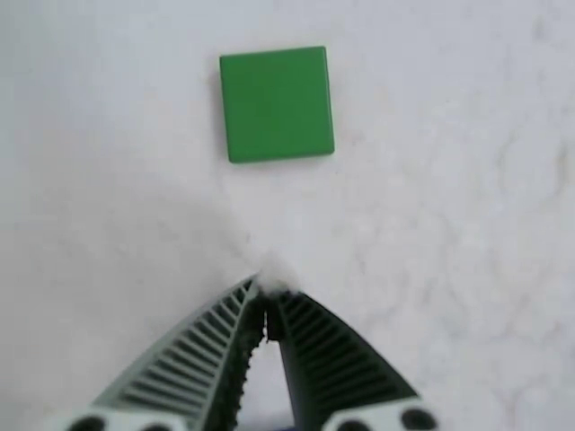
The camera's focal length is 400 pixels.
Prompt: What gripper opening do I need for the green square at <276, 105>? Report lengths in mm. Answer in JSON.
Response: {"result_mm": 35}

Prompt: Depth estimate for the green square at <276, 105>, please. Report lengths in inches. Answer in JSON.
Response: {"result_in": 5.2}

